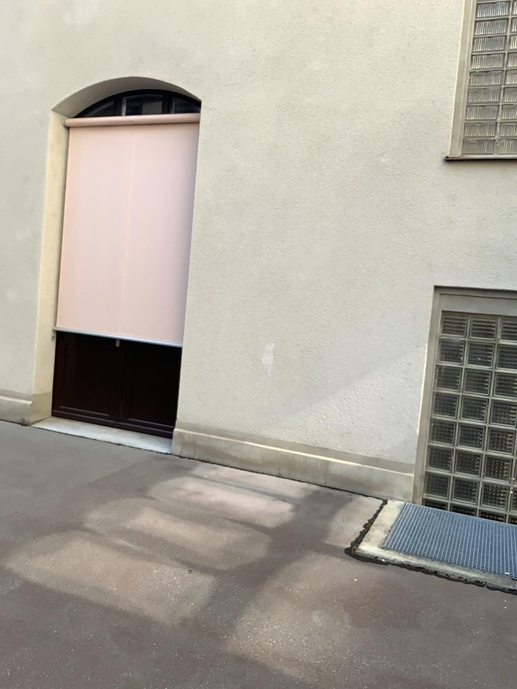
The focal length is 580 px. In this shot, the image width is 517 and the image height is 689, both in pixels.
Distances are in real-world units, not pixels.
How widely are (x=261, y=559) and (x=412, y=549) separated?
957 millimetres

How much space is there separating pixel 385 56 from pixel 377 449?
9.99 feet

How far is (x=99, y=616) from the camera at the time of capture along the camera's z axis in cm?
254

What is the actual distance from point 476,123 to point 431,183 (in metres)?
0.52

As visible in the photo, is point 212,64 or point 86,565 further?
point 212,64

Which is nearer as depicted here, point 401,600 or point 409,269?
point 401,600

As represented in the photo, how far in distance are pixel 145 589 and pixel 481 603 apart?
1.69m

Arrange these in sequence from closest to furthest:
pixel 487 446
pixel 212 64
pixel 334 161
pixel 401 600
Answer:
1. pixel 401 600
2. pixel 487 446
3. pixel 334 161
4. pixel 212 64

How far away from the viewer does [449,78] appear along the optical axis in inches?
169

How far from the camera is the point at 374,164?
14.8 feet

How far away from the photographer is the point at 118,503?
12.7ft

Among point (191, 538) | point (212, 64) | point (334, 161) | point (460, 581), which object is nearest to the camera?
point (460, 581)

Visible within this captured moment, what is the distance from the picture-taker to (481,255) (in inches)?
167

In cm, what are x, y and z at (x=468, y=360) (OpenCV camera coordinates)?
(158, 14, 437)

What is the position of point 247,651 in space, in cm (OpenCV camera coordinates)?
(-5, 127, 238)

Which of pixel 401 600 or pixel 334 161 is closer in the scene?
pixel 401 600

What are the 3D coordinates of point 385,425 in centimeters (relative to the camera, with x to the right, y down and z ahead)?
(98, 65, 452)

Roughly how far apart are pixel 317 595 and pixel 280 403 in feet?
6.87

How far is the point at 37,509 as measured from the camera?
3682mm

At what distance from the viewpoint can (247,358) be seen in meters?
4.95

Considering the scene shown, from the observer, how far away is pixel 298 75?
4.72 metres

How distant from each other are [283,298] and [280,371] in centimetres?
61

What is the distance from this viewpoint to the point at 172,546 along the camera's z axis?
3295mm
